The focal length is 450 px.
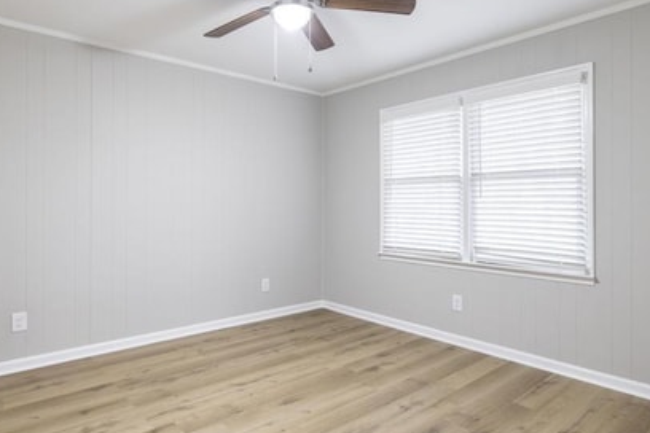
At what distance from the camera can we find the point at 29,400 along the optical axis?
278cm

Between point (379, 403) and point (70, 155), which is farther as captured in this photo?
point (70, 155)

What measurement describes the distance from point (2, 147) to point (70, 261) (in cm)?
95

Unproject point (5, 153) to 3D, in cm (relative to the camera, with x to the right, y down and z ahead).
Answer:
(-226, -45, 315)

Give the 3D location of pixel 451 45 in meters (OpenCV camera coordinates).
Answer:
(1.02, -1.39, 3.61)

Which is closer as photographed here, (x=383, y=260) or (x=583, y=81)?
(x=583, y=81)

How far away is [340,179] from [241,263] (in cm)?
141

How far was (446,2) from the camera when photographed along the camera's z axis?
2.84 meters

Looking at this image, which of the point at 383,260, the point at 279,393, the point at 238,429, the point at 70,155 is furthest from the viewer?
the point at 383,260

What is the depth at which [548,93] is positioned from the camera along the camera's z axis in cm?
325

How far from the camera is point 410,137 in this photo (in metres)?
4.27

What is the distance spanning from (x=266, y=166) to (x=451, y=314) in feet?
7.52

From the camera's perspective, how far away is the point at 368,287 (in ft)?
15.3

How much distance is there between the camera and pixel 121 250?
3.73 m

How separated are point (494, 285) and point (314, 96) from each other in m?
2.81

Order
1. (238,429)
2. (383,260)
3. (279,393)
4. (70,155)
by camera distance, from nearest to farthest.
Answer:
(238,429) → (279,393) → (70,155) → (383,260)

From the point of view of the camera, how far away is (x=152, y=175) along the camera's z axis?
12.7 feet

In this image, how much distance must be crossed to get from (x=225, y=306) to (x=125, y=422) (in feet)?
6.20

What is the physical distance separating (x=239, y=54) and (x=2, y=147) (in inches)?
75.0

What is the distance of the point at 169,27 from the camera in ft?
10.6

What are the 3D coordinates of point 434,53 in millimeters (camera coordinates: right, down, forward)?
(925, -1393, 3795)

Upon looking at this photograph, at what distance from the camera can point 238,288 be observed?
4474 millimetres

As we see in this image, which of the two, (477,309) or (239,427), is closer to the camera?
(239,427)
